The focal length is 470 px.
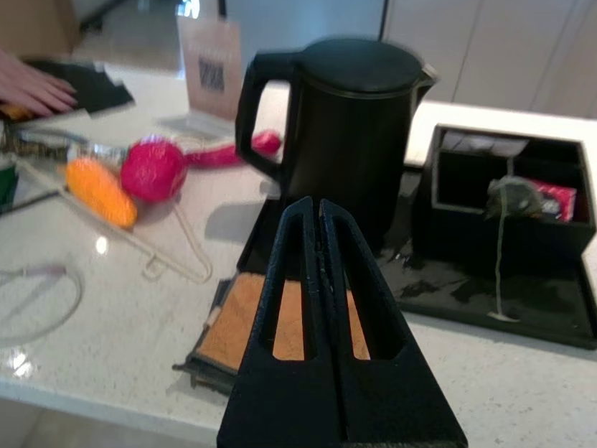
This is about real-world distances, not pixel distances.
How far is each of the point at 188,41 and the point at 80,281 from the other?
36.6cm

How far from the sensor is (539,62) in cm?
184.6

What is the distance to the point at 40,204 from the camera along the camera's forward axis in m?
0.559

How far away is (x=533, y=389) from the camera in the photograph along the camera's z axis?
413 millimetres

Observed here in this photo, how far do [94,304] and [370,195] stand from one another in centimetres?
30.4

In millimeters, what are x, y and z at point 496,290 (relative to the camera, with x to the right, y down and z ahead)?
(204, 69, 487)

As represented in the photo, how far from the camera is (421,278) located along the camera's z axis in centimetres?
49.8

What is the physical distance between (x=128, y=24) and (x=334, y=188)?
11.250 ft

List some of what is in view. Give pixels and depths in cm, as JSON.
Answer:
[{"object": "tea bag", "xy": [511, 197], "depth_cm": 47.0}, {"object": "black kettle", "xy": [344, 126], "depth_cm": 44.1}]

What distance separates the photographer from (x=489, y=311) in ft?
1.538

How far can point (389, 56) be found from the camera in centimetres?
46.4

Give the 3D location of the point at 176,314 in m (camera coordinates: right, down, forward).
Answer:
(-0.121, 0.090, 0.450)

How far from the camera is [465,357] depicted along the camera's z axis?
0.432 meters

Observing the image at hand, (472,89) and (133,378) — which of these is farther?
(472,89)

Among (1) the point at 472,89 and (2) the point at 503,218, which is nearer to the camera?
(2) the point at 503,218

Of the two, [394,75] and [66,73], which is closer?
[394,75]

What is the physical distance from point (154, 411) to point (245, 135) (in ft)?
0.950

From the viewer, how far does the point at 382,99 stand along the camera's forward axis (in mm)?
426
